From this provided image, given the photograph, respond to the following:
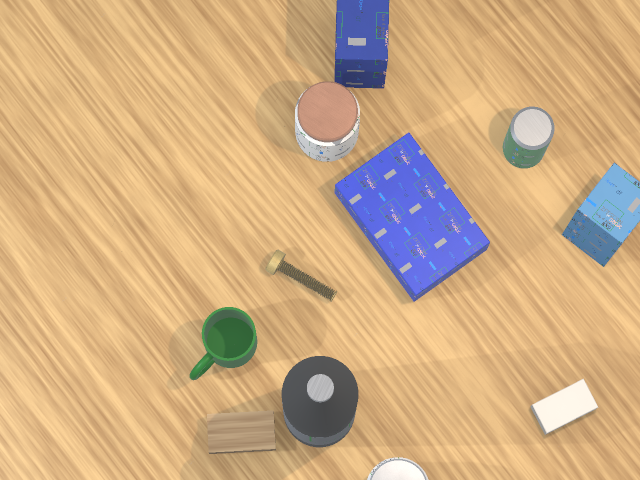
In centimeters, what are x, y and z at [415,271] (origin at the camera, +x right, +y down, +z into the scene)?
(11.6, 3.8, 318.0)

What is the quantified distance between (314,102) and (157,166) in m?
0.24

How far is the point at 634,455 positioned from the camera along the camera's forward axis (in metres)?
3.21

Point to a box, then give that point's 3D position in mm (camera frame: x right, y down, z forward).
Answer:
(411,216), at (111, -29, 3190)

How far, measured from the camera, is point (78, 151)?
3.27 metres

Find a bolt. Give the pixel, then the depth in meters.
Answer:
[298, 275], 3.221 meters

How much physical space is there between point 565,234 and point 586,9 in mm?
292

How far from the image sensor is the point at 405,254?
125.31 inches

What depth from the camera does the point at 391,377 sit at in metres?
3.23

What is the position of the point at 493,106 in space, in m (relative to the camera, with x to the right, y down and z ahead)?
(0.217, -0.167, 3.277)

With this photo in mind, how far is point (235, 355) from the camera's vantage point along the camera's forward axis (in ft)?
10.58

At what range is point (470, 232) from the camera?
318.7cm

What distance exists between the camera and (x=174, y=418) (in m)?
3.22

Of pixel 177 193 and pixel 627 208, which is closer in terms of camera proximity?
pixel 627 208

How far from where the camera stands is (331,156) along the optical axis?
3226 mm

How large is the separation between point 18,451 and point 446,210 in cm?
60.1

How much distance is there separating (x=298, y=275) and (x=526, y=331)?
11.42 inches
